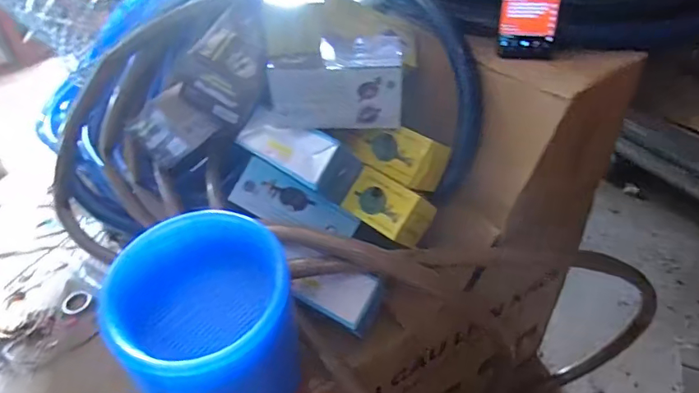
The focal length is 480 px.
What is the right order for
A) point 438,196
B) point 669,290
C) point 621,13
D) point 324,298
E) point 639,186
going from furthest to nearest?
point 639,186 → point 669,290 → point 621,13 → point 438,196 → point 324,298

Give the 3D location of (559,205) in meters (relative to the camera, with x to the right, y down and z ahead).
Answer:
(0.317, 0.014, 0.723)

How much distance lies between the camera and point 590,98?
0.590m

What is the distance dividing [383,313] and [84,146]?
616 millimetres

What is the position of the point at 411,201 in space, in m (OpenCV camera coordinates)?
(0.083, 0.007, 0.640)

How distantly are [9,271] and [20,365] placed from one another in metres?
0.350

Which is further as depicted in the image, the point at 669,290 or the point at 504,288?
the point at 669,290

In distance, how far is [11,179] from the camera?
6.116 feet

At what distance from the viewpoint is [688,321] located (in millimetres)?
1200

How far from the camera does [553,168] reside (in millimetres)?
650

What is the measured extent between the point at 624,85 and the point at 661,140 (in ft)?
3.317

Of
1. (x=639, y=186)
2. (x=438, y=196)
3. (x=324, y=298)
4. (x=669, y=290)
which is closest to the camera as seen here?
(x=324, y=298)

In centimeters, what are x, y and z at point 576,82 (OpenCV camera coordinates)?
(28.3, -14.2, 59.6)

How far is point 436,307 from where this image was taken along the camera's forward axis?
0.685 m

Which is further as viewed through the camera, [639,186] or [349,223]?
[639,186]

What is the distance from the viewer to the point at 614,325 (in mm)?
1157

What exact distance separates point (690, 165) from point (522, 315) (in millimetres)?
835

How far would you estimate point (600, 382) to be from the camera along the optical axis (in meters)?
1.121

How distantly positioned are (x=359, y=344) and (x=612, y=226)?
120.1 cm

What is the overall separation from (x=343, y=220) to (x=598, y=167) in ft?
1.311

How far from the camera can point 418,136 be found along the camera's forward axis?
0.659 metres

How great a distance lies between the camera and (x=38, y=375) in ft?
4.119

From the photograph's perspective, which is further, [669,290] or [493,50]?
[669,290]
